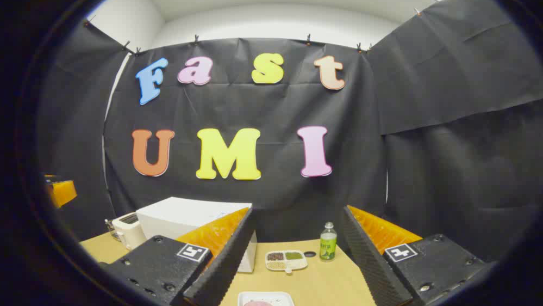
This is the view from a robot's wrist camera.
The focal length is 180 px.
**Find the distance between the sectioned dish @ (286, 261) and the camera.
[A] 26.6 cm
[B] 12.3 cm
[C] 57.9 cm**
C

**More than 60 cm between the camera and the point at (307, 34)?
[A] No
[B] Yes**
B

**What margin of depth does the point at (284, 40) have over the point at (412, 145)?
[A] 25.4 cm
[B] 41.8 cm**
A

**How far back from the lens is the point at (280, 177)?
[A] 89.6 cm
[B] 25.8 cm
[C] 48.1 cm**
A

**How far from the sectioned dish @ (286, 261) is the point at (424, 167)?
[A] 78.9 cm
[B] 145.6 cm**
A

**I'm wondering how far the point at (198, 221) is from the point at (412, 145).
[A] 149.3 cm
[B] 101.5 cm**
B

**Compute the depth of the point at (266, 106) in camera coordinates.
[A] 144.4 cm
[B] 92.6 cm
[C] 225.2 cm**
B

